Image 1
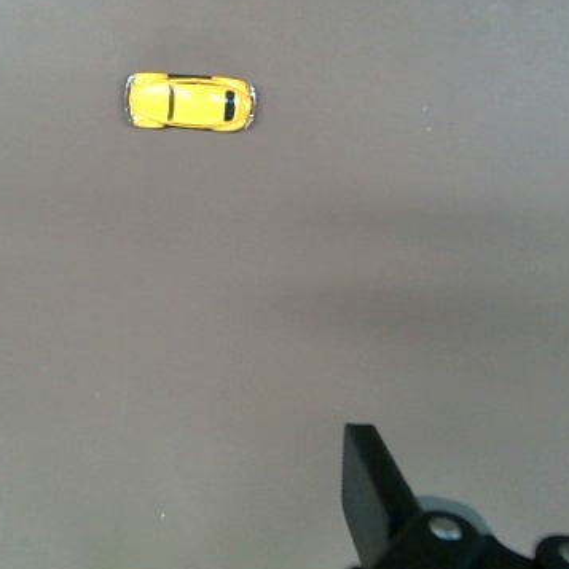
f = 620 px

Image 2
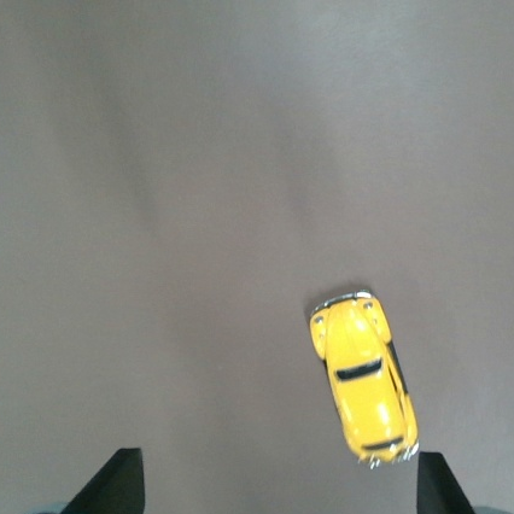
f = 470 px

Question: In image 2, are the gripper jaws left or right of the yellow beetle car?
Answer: Left.

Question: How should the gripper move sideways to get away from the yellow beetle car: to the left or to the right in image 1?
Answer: Right.

